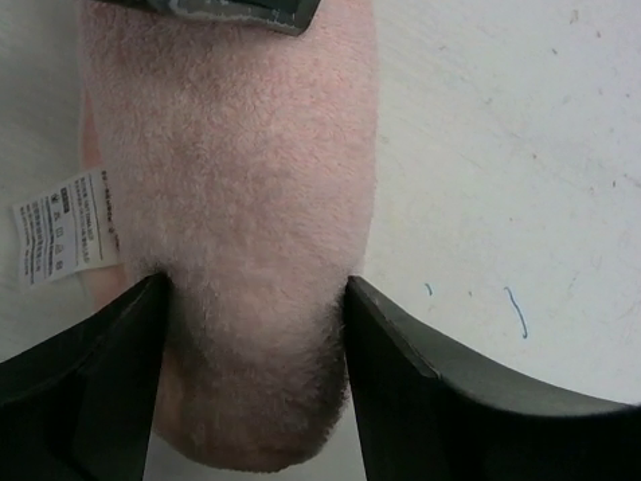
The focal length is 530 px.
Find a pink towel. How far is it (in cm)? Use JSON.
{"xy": [234, 133], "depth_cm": 12.1}
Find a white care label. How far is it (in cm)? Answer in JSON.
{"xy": [66, 231], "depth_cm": 16.6}
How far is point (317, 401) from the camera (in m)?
0.130
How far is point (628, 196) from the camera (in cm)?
24.0
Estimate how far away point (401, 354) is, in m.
0.090
